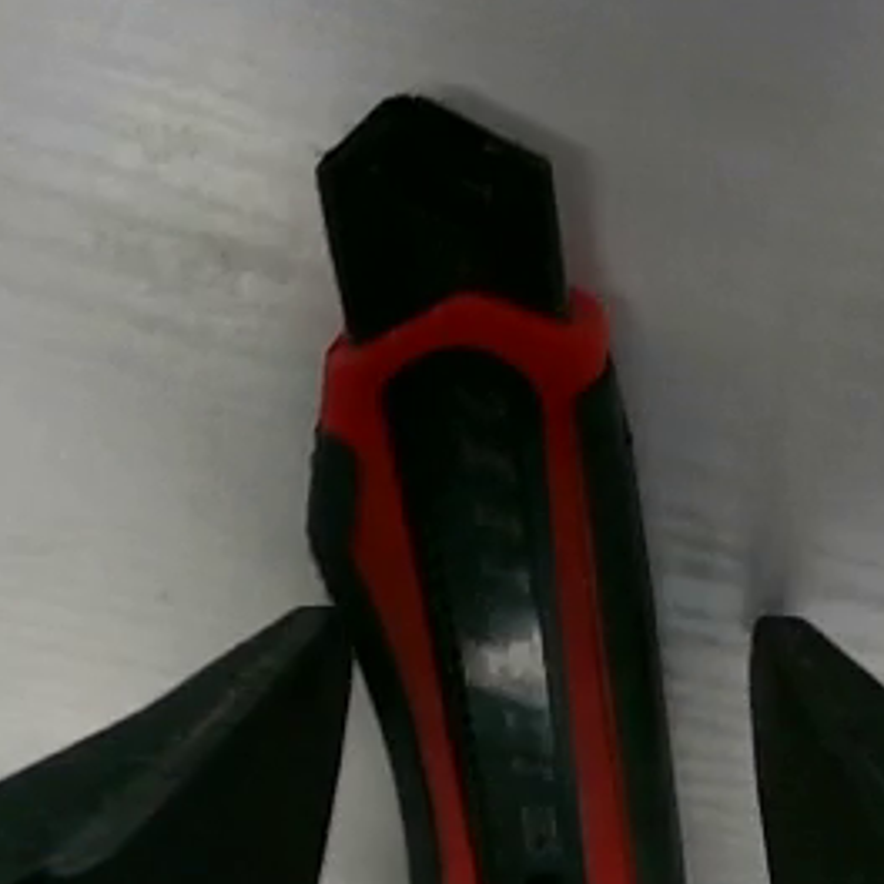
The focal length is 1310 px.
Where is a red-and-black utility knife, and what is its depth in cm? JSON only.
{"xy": [480, 547], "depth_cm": 12.6}
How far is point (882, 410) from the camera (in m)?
0.13
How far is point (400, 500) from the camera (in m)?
0.12
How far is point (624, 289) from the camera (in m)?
0.13
